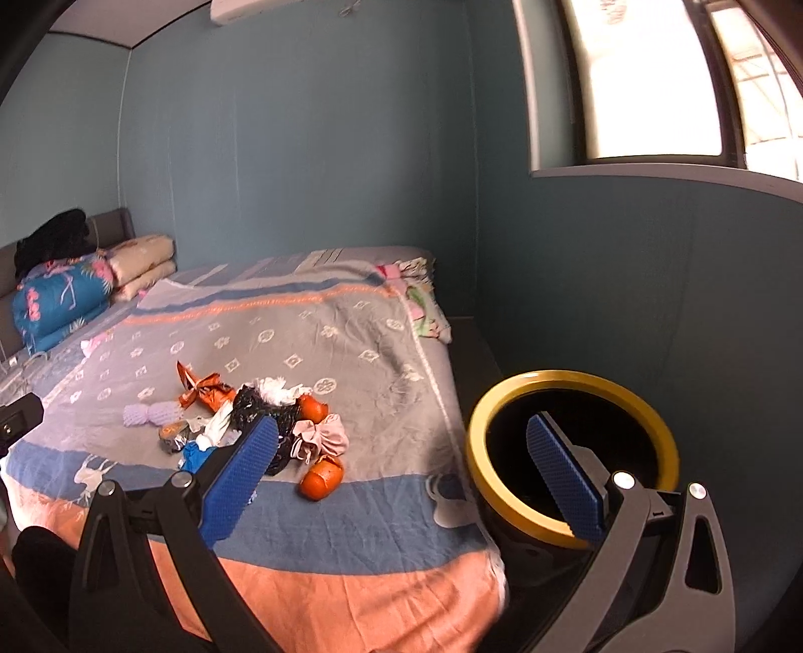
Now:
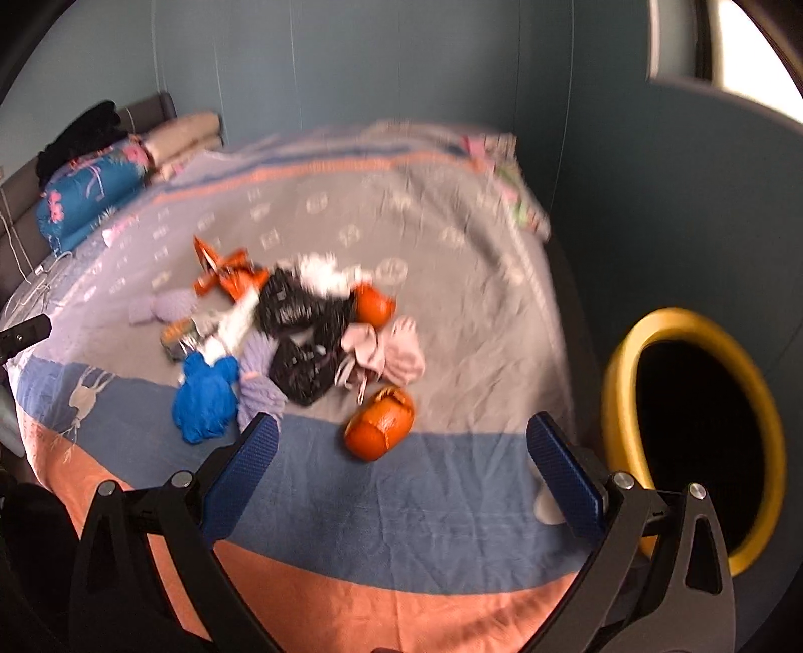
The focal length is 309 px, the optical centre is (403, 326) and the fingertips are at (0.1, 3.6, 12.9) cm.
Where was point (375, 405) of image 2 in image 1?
[317, 464]
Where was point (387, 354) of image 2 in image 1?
[322, 435]
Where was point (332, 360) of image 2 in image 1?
[287, 442]
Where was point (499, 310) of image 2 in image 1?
[401, 402]
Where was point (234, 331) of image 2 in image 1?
[216, 430]
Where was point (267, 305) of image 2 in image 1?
[239, 412]
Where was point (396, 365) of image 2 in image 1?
[328, 442]
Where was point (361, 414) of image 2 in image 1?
[308, 470]
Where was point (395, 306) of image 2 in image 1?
[328, 408]
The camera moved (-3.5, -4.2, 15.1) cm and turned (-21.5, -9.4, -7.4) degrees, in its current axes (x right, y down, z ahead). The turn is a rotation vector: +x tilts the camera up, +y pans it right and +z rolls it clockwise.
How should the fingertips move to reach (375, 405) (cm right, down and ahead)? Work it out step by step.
In image 1: (317, 464)
Lens distortion: too large to triangulate
Depth ~ 22.9 cm
Right of the camera ~ -2.2 cm
Down from the camera ~ 6.0 cm
From the fingertips = (right, down, depth) - fingertips = (-2.2, 6.0, 22.9) - (0.1, 3.6, 12.9) = (-2.3, 2.4, 10.0) cm
Between the fingers? no
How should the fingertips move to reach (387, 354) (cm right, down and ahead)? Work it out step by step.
In image 1: (322, 435)
Lens distortion: too large to triangulate
Depth ~ 25.3 cm
Right of the camera = (x - centre x) * depth / focal length = (387 - 403) * 25.3 / 309 = -1.3 cm
Down from the camera = (y - centre y) * depth / focal length = (354 - 326) * 25.3 / 309 = 2.3 cm
From the fingertips = (right, down, depth) - fingertips = (-1.3, 2.3, 25.3) - (0.1, 3.6, 12.9) = (-1.4, -1.3, 12.4) cm
Between the fingers? no
